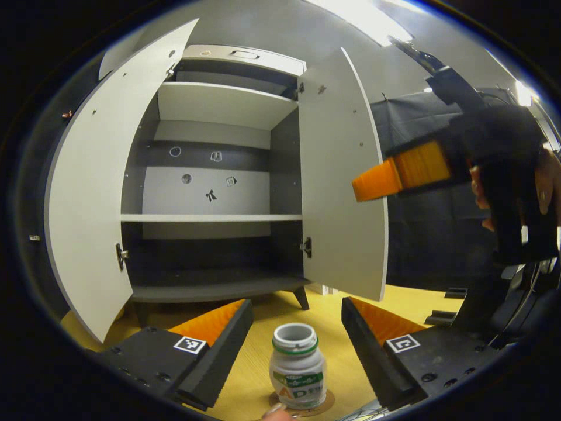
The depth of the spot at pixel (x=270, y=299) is 0.630 m.
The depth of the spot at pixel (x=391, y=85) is 1.018 m.
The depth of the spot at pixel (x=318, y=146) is 0.456 m.
